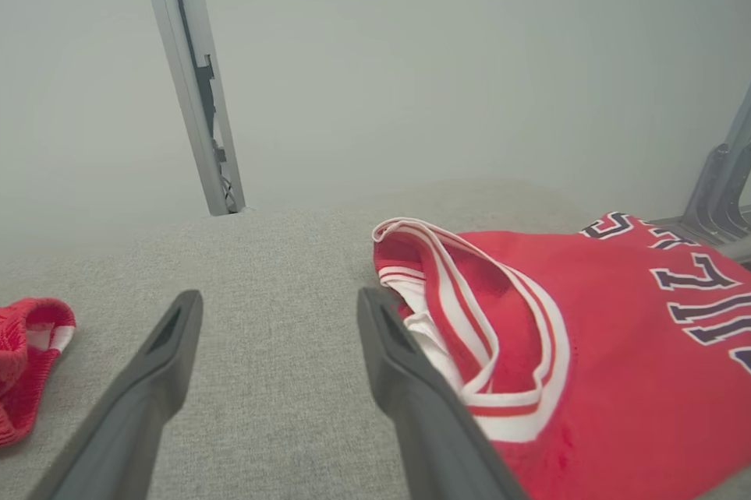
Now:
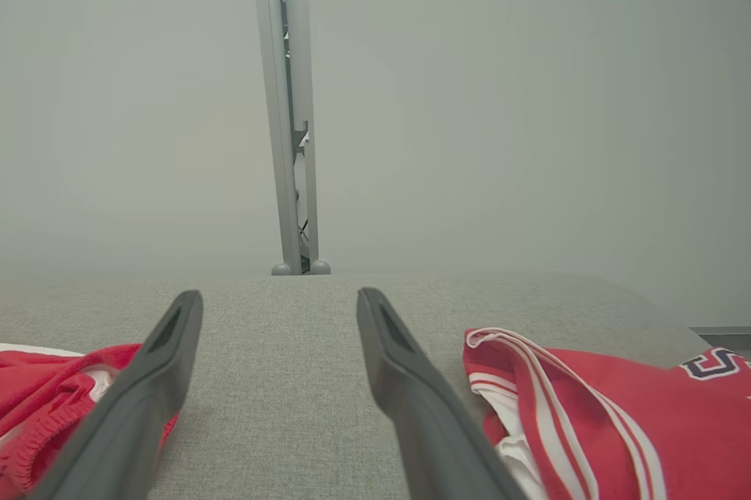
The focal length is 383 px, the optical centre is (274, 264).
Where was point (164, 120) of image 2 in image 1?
[52, 70]
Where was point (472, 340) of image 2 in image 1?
[376, 234]
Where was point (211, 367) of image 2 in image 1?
[116, 311]
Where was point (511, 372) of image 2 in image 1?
[419, 262]
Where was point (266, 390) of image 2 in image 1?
hidden
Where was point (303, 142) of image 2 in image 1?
[208, 81]
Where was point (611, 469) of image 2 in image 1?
[513, 326]
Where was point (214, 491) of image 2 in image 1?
hidden
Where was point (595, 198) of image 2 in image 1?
[503, 112]
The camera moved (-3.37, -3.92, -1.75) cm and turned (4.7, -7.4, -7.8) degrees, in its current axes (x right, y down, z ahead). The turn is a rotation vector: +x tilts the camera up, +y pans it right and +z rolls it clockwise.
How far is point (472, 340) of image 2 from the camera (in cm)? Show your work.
In image 1: (376, 234)
Lens distortion: small
Without the rotation = (376, 234) rotated by (-4.7, 7.4, 7.8) degrees = (432, 283)
Shift in y = 283 - 340 = -57 px
Pixels from centre = 283 - 264 = 19 px
Depth = (focal length · move down - pixels from centre · move ahead) / shift = (383 · (-3.92) - 19 · (-1.75)) / (-57) = (-1501.36 - (-33.25)) / (-57) = -1468.11 / (-57) = 25.8 cm
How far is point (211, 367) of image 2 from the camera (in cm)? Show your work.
In image 1: (116, 311)
Lens distortion: small
Without the rotation = (116, 311) rotated by (-4.7, 7.4, 7.8) degrees = (163, 322)
Shift in x = 163 - 211 = -48 px
Pixels from centre = 163 - 274 = -111 px
Depth = (focal length · move right - pixels from centre · move ahead) / shift = (383 · (-3.37) - (-111) · (-1.75)) / (-48) = (-1290.71 - 194.25) / (-48) = -1484.96 / (-48) = 30.9 cm
